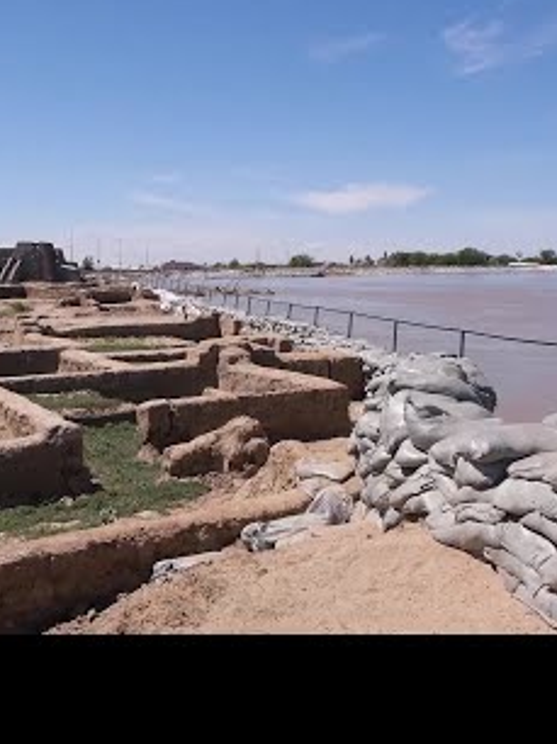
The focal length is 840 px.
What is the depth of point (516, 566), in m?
4.648
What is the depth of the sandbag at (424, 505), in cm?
580.5
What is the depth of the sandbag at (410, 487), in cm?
602.3
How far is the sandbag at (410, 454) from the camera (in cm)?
629.3
